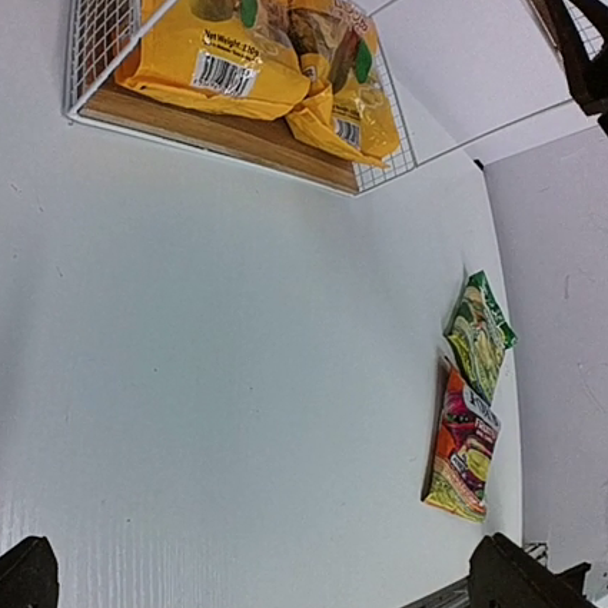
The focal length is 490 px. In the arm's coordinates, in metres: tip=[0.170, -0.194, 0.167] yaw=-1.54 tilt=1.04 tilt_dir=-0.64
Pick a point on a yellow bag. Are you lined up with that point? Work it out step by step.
Yellow bag: pixel (219, 56)
Spot straight below the gripper: (12, 499)
Error right in the image ~ 0.054 m
Error up in the image ~ 0.253 m
Image right, in the arm's axes = (cos(yaw), sin(yaw)) = (cos(-1.54), sin(-1.54)) = (0.031, -1.000)
Image up, in the arm's axes = (-sin(yaw), cos(yaw)) = (1.000, 0.031)
Move = error right * image right + error up * image up = 0.054 * (0.031, -1.000) + 0.253 * (1.000, 0.031) = (0.255, -0.046) m
Goal = tip + move = (0.170, -0.194) + (0.255, -0.046) = (0.425, -0.240) m
Length of the move = sqrt(0.255**2 + (-0.046)**2) = 0.259 m
Lined up (within 0.02 m)? 0.259 >= 0.02, so no
